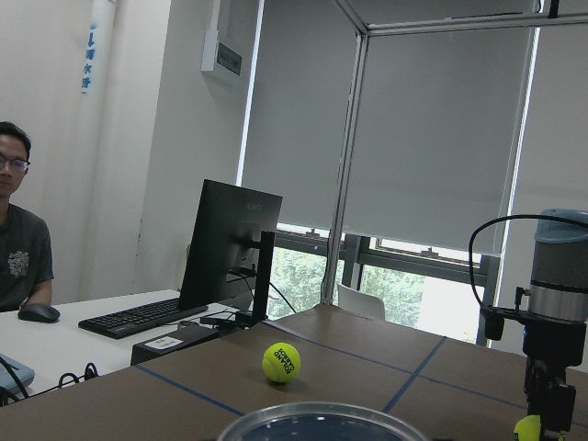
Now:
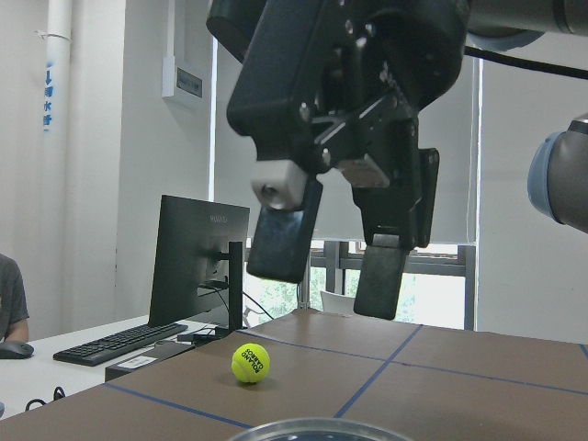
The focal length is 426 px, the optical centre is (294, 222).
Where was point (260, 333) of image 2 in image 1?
[285, 328]
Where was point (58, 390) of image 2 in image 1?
[90, 366]
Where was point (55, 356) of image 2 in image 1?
[81, 324]
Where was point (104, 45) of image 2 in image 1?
[149, 13]
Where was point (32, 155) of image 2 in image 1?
[67, 116]
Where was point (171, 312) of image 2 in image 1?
[199, 297]
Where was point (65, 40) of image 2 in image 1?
[111, 4]
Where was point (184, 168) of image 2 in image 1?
[214, 145]
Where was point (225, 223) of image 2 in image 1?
[259, 211]
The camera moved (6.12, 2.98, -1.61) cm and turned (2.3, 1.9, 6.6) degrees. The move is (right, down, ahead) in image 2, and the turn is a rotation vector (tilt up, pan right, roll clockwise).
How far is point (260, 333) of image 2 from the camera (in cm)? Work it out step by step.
Same point in image 1: (285, 328)
Lens distortion: small
With the camera's turn undone = (285, 328) rotated by (-2.3, -1.9, -6.6) degrees = (284, 348)
Shift in x = 284 - 260 = 24 px
Pixels from centre = 284 - 294 = -10 px
Depth = (focal length * move right - pixels from centre * move ahead) / shift = (426 * 6.12 - (-10) * (-1.61)) / 24 = (2607.12 - 16.1) / 24 = 2591.02 / 24 = 108.0 cm
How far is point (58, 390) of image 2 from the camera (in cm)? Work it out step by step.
Same point in image 1: (90, 366)
Lens distortion: small
With the camera's turn undone = (90, 366) rotated by (-2.3, -1.9, -6.6) degrees = (89, 412)
Shift in x = 89 - 58 = 31 px
Pixels from centre = 89 - 294 = -205 px
Depth = (focal length * move right - pixels from centre * move ahead) / shift = (426 * 6.12 - (-205) * (-1.61)) / 31 = (2607.12 - 330.05) / 31 = 2277.07 / 31 = 73.5 cm
